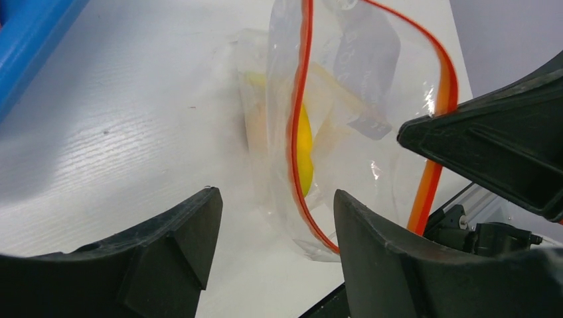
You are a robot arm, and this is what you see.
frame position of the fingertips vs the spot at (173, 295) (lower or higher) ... Higher.
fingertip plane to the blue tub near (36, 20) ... 8.3 cm.
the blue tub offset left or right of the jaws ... 13.8 cm left.
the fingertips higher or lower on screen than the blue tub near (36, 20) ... Lower.
